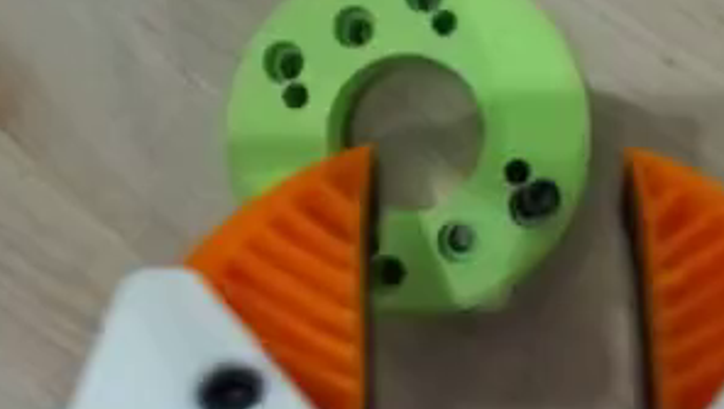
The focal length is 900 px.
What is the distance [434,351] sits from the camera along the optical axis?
234mm

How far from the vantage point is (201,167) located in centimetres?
24.5

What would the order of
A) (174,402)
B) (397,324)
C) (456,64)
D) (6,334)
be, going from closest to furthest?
(174,402) < (456,64) < (397,324) < (6,334)

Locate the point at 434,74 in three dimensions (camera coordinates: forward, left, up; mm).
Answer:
(231, -19, 34)

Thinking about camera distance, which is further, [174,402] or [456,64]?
[456,64]

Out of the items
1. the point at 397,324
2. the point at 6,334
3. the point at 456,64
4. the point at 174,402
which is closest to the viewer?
the point at 174,402

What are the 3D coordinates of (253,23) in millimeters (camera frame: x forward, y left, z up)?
(242, 28, 48)

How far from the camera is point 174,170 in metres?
0.247

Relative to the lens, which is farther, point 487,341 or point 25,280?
point 25,280

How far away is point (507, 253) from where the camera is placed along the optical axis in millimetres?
211

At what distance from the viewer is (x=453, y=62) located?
0.695 feet

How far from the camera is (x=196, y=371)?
152 mm

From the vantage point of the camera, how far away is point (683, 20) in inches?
8.67

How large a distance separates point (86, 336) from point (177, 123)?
62 millimetres

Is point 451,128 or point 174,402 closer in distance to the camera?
point 174,402

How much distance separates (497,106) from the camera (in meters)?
0.211

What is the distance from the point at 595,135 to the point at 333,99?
0.067 m

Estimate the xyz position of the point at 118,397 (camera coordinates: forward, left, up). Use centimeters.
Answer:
(14.7, 3.7, -3.0)

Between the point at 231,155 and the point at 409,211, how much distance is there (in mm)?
46

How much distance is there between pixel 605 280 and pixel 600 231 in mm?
13

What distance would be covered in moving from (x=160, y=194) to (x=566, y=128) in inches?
4.31

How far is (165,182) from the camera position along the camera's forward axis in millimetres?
247

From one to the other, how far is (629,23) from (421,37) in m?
0.056
